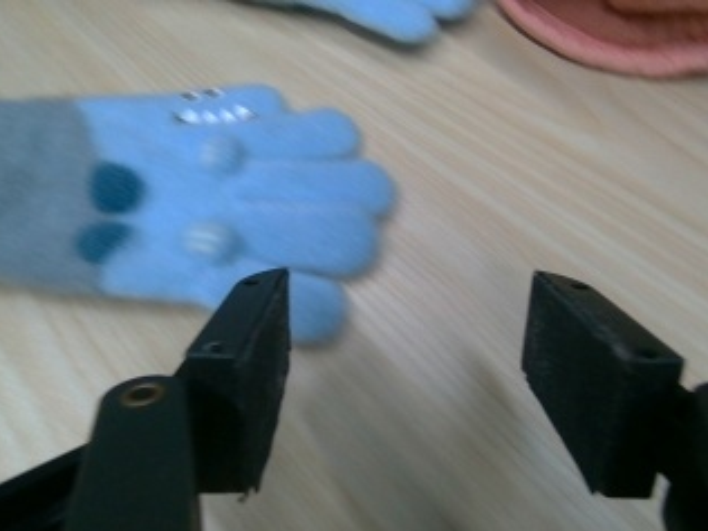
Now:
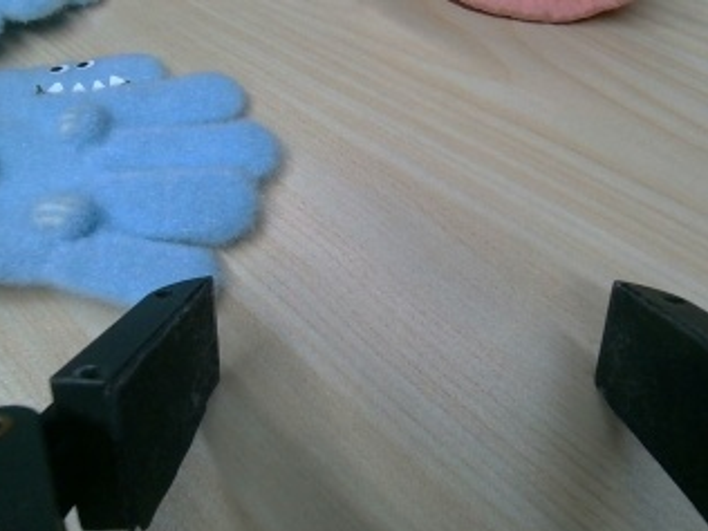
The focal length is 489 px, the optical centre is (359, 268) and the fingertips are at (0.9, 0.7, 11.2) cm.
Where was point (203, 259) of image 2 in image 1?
[329, 290]
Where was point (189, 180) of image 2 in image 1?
[316, 214]
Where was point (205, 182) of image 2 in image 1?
[329, 217]
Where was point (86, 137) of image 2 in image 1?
[224, 168]
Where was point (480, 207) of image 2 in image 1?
[573, 256]
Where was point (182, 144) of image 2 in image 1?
[308, 179]
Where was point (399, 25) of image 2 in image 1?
[498, 71]
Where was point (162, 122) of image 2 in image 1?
[290, 156]
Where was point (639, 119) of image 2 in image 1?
out of view
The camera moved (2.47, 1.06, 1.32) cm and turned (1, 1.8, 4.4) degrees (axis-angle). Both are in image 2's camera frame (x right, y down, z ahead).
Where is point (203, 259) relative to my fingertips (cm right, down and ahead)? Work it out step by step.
Match in image 1: (329, 290)
Lens distortion: small
Corrected for the turn = (329, 290) rotated by (-1, -1.8, -4.4) degrees = (316, 301)
Shift in x = 316 - 203 = 113 px
Pixels from centre = 316 - 359 = -43 px
Depth = (focal length * move right - pixels from centre * move ahead) / shift = (489 * 2.47 - (-43) * 1.32) / 113 = (1207.83 - (-56.76)) / 113 = 1264.59 / 113 = 11.2 cm
Right of the camera = (x - centre x) * depth / focal length = (203 - 359) * 11.2 / 489 = -3.6 cm
Down from the camera = (y - centre y) * depth / focal length = (259 - 268) * 11.2 / 489 = -0.2 cm
From the fingertips = (right, down, depth) - fingertips = (-3.6, -0.2, 11.2) - (0.9, 0.7, 11.2) = (-4.5, -0.9, 0.0) cm
Would closing now pinch that exact spot? maybe
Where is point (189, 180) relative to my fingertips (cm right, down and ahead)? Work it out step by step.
Match in image 1: (316, 214)
Lens distortion: small
Corrected for the turn = (316, 214) rotated by (-1, -1.8, -4.4) degrees = (297, 226)
Shift in x = 297 - 189 = 108 px
Pixels from centre = 297 - 359 = -62 px
Depth = (focal length * move right - pixels from centre * move ahead) / shift = (489 * 2.47 - (-62) * 1.32) / 108 = (1207.83 - (-81.84)) / 108 = 1289.67 / 108 = 11.9 cm
Right of the camera = (x - centre x) * depth / focal length = (189 - 359) * 11.9 / 489 = -4.1 cm
Down from the camera = (y - centre y) * depth / focal length = (180 - 268) * 11.9 / 489 = -2.1 cm
From the fingertips = (right, down, depth) - fingertips = (-4.1, -2.1, 11.9) - (0.9, 0.7, 11.2) = (-5.0, -2.8, 0.7) cm
Would closing now pinch that exact spot? no
